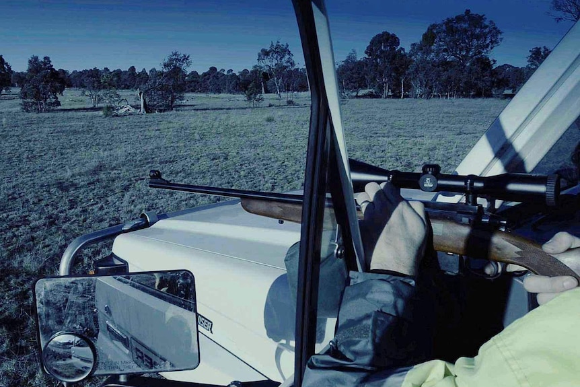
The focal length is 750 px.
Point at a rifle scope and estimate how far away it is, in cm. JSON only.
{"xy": [464, 183], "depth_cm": 113.9}
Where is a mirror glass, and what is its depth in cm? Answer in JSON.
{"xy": [120, 320], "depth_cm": 107.6}
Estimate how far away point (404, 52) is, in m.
1.131
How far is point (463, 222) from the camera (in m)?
1.137
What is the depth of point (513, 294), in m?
1.206
